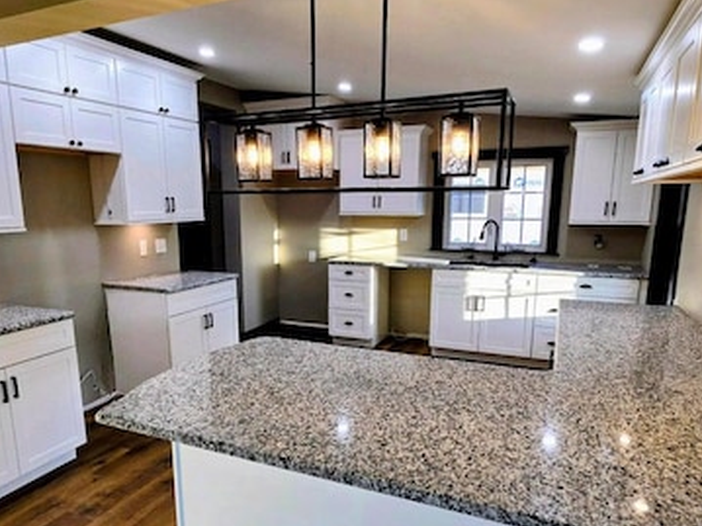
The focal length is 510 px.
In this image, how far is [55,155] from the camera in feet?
11.1

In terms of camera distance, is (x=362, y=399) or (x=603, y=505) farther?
(x=362, y=399)

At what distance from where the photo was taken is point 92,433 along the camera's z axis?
326cm

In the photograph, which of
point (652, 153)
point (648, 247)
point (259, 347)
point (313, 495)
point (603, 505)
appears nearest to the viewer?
point (603, 505)

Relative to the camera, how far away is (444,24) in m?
2.78

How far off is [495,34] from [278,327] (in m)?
4.04

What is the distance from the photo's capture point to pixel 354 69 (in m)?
3.93

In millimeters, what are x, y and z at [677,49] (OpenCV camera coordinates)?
(1375, -883, 2316)

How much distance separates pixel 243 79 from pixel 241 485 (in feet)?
13.5

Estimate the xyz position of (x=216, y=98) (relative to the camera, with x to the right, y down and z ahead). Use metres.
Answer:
(-1.31, -1.54, 4.97)

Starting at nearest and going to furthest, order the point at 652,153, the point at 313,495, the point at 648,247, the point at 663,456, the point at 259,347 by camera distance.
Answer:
the point at 663,456 < the point at 313,495 < the point at 259,347 < the point at 652,153 < the point at 648,247

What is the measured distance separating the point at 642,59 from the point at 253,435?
311 cm

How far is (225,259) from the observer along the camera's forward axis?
5.40 metres

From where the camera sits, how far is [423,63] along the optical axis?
3.54 meters

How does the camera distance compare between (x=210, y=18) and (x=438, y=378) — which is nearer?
(x=438, y=378)

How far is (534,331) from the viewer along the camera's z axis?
462cm

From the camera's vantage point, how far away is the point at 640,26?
2.60m

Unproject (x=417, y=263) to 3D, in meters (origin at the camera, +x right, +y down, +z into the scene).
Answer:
(0.64, 0.03, 5.06)

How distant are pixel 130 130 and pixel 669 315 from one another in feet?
11.5

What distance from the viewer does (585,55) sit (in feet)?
10.1

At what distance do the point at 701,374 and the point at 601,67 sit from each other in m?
2.20

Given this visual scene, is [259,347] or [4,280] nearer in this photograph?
[259,347]

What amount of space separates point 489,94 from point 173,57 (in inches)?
117
